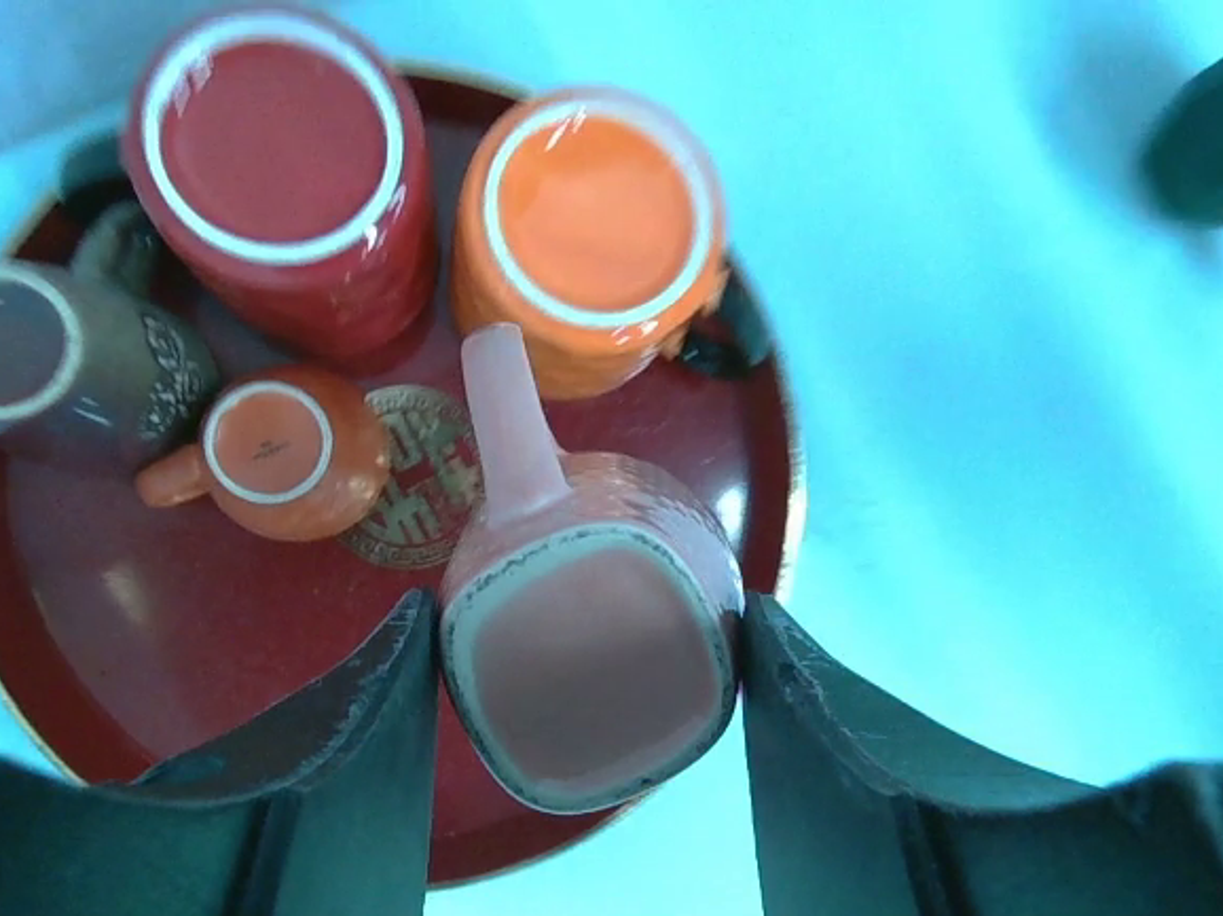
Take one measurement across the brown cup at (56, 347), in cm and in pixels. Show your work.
Actual size: about 7.0 cm
Edge pixels: (17, 261), (115, 472)
Size in the image = sqrt((115 - 17)^2 + (472 - 261)^2) = 233 px
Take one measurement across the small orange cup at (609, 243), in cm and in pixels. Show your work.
Actual size: about 8.3 cm
Edge pixels: (455, 243), (724, 243)
Size in the image = 724 - 455 = 269 px
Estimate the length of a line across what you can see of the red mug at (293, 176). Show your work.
Actual size: about 8.4 cm
Edge pixels: (217, 292), (376, 53)
Size in the image = sqrt((376 - 217)^2 + (292 - 53)^2) = 287 px
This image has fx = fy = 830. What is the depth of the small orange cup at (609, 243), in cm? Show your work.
Depth = focal length * actual size / size in the image = 830 * 8.3 / 269 = 25.6 cm
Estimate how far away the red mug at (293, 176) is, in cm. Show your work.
Depth = focal length * actual size / size in the image = 830 * 8.4 / 287 = 24.3 cm
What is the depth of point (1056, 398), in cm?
36.9
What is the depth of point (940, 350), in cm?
36.4
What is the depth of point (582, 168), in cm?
25.0
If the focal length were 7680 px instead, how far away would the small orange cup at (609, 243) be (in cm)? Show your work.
Depth = focal length * actual size / size in the image = 7680 * 8.3 / 269 = 237.0 cm
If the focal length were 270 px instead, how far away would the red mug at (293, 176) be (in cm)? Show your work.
Depth = focal length * actual size / size in the image = 270 * 8.4 / 287 = 7.9 cm
